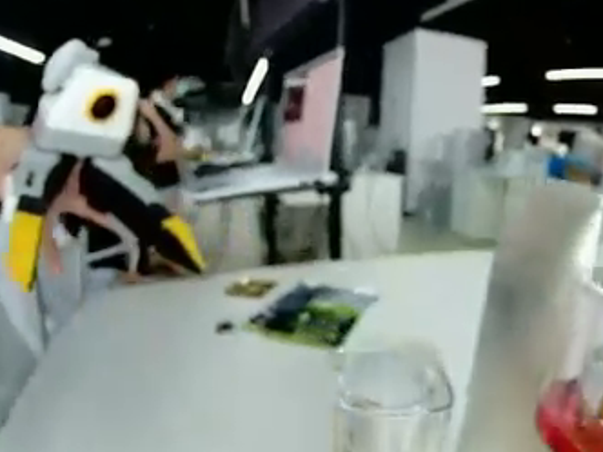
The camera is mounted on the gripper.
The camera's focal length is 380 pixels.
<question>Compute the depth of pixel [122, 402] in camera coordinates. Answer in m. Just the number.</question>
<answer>0.286</answer>
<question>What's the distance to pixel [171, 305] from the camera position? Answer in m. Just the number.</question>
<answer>0.494</answer>
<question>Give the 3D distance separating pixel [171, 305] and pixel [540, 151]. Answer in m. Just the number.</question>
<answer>3.175</answer>
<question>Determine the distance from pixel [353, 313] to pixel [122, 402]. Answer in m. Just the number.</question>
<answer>0.277</answer>
